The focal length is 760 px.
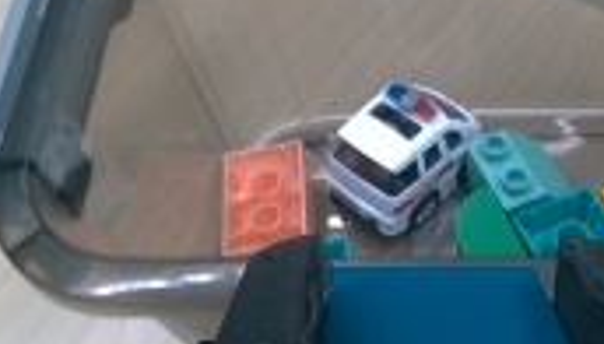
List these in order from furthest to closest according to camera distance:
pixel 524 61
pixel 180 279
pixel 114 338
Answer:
pixel 524 61 → pixel 114 338 → pixel 180 279

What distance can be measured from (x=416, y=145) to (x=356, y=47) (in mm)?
87

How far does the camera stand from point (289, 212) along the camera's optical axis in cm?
29.1

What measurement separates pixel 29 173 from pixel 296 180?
5.16 inches

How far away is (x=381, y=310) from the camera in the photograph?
0.347 ft

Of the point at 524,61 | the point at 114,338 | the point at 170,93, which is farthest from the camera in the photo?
the point at 524,61

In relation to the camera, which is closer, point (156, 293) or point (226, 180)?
point (156, 293)

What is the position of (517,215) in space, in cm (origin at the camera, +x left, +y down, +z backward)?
(-7.6, 1.5, -26.1)

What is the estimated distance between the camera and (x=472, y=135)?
292mm

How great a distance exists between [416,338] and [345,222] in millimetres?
206

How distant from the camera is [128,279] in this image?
0.162m

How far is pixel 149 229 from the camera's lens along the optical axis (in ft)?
0.791

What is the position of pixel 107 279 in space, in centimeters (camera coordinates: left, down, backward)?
(4.1, 2.3, -16.3)

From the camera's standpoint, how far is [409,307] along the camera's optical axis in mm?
107

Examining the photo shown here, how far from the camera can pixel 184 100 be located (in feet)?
0.927

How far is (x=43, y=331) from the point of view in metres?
0.307

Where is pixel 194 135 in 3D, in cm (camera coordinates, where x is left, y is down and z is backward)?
(3.9, -1.3, -29.0)

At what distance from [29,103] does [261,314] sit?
135 mm

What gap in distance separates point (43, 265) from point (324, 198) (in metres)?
0.155

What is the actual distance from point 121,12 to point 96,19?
1.4 cm

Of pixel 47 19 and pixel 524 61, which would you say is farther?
pixel 524 61

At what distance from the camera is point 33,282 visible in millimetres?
168
